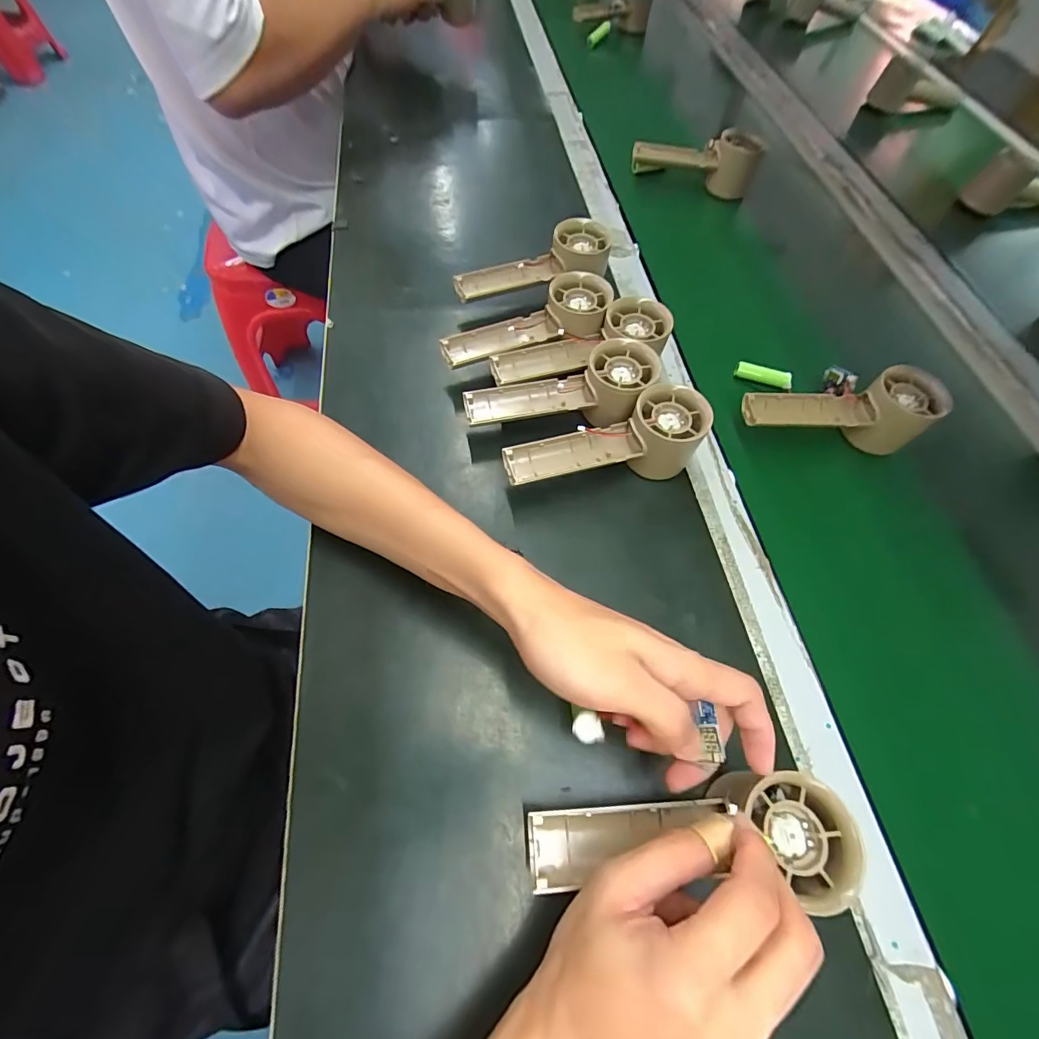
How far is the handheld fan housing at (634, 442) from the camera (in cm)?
36.2
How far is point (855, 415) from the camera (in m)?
0.38
